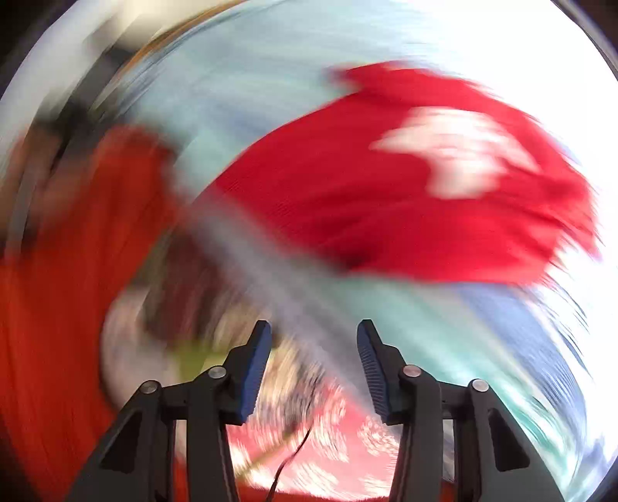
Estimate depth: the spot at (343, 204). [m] 0.199
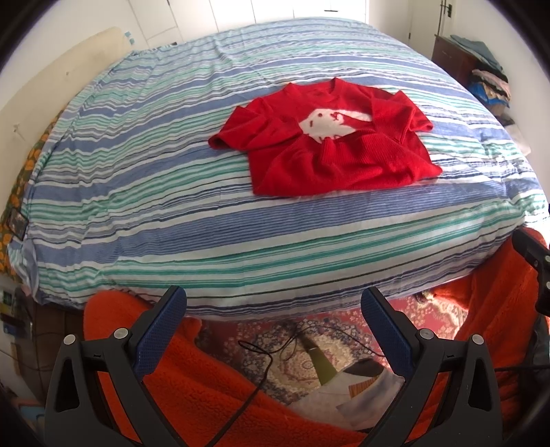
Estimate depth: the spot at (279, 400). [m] 0.552
